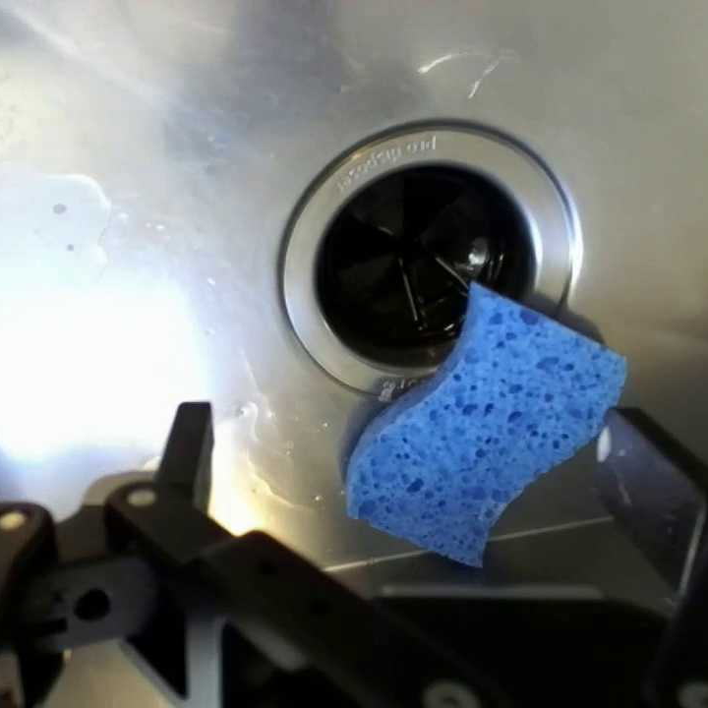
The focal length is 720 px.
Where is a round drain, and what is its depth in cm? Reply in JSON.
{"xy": [431, 214], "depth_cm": 31.0}
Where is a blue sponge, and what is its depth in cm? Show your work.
Location: (504, 414)
Endpoints: (401, 536), (561, 324)
Apparent span = √((561 − 401)² + (536 − 324)²) = 266 px
Actual span ≈ 11.2 cm
Depth = focal length × actual span / apparent span = 720 × 11.2 / 266 = 30.3 cm
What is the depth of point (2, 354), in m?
0.296
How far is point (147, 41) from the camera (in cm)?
24.6
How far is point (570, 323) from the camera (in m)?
0.300
